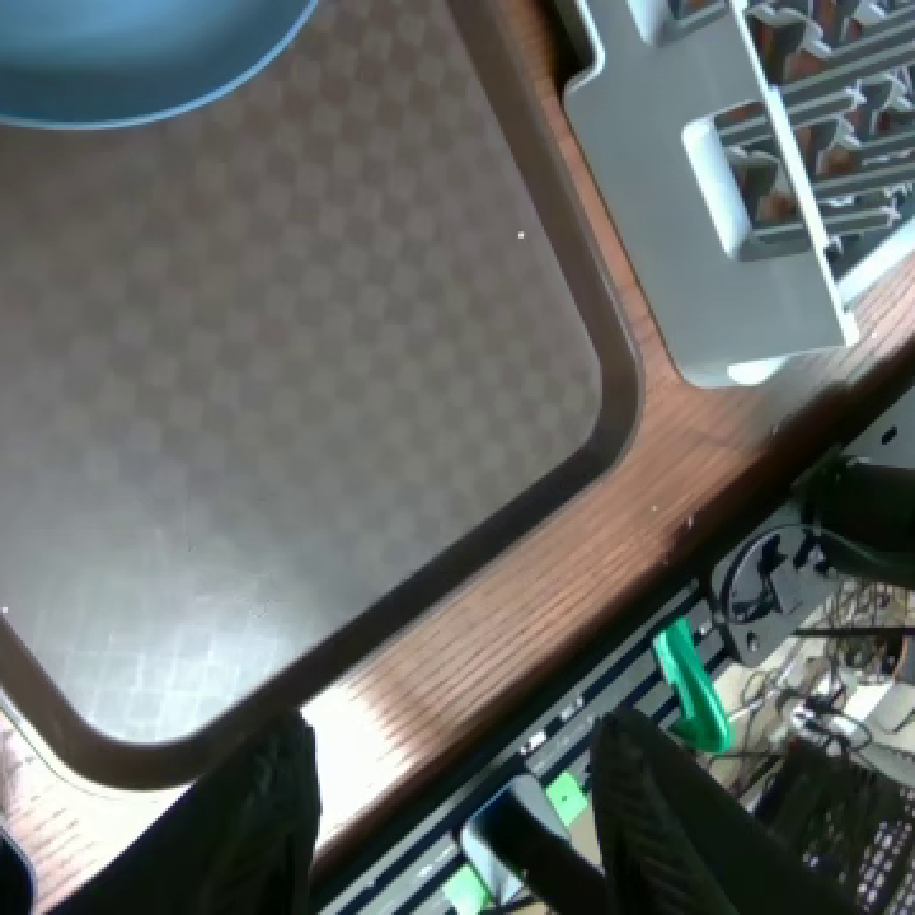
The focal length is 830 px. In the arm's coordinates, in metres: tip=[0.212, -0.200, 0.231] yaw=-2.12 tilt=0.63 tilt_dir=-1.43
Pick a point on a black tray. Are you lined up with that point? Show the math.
Black tray: pixel (194, 367)
Where the gripper would land if lowered vertically: (123, 506)
Offset right in the image: about 0.026 m
Offset up in the image: about 0.052 m
Image right, in the arm's axes = (cos(yaw), sin(yaw)) = (cos(-2.12), sin(-2.12)) = (-0.522, -0.853)
Image up, in the arm's axes = (-sin(yaw), cos(yaw)) = (0.853, -0.522)
Move = offset right * image right + offset up * image up = 0.026 * (-0.522, -0.853) + 0.052 * (0.853, -0.522) = (0.031, -0.049) m
Target = tip + move = (0.212, -0.200) + (0.031, -0.049) = (0.243, -0.249) m
Length of the move = sqrt(0.031^2 + (-0.049)^2) = 0.058 m
Lined up (within 0.02 m)? 0.058 >= 0.02, so no
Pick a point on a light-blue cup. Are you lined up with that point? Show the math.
Light-blue cup: pixel (69, 64)
Where the gripper would land if lowered vertically: (123, 506)
Offset right in the image: about -0.017 m
Offset up in the image: about 0.152 m
Image right, in the arm's axes = (cos(yaw), sin(yaw)) = (cos(-2.12), sin(-2.12)) = (-0.522, -0.853)
Image up, in the arm's axes = (-sin(yaw), cos(yaw)) = (0.853, -0.522)
Move = offset right * image right + offset up * image up = -0.017 * (-0.522, -0.853) + 0.152 * (0.853, -0.522) = (0.139, -0.065) m
Target = tip + move = (0.212, -0.200) + (0.139, -0.065) = (0.351, -0.265) m
Length of the move = sqrt(0.139^2 + (-0.065)^2) = 0.153 m
Lined up (within 0.02 m)? 0.153 >= 0.02, so no
